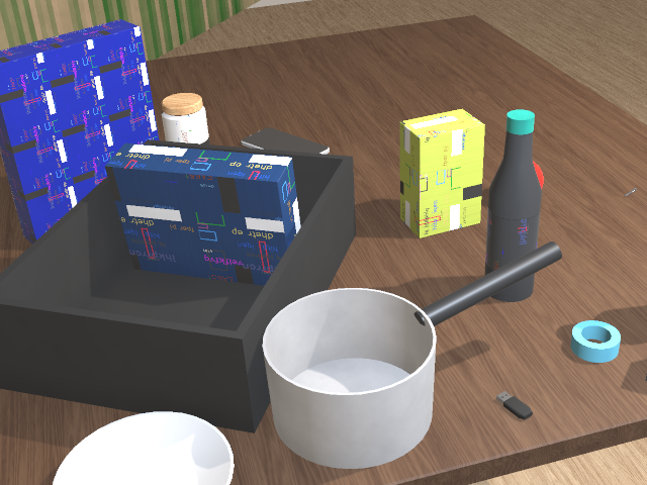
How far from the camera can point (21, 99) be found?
1.10 metres

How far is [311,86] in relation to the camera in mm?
1684

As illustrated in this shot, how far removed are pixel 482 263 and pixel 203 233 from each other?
1.184 feet

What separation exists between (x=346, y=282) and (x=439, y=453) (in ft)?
1.03

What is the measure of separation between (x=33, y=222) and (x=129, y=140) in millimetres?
176

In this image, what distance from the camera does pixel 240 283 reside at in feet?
3.59

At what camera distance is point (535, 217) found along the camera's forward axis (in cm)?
98.1

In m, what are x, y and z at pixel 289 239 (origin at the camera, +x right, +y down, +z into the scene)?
(-0.041, -0.003, 1.042)

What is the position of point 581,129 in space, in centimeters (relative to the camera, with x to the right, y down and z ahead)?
(43.7, -19.1, 144.4)

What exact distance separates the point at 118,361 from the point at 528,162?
49.2 centimetres

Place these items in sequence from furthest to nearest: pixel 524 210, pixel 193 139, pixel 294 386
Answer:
pixel 193 139 → pixel 524 210 → pixel 294 386

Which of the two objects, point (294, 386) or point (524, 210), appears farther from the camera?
point (524, 210)

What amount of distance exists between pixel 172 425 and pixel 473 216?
535 mm

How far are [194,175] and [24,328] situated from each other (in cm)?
26.0

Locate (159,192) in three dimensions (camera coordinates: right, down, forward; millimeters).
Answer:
(-199, -61, 1040)

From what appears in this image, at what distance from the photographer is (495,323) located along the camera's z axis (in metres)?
1.00

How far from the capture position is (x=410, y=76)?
1.70 metres

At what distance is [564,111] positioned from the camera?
4.966 ft

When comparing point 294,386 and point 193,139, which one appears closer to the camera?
point 294,386

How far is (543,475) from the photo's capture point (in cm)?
197.5

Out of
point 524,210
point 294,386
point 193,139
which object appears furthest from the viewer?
point 193,139

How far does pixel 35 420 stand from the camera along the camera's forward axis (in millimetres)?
900
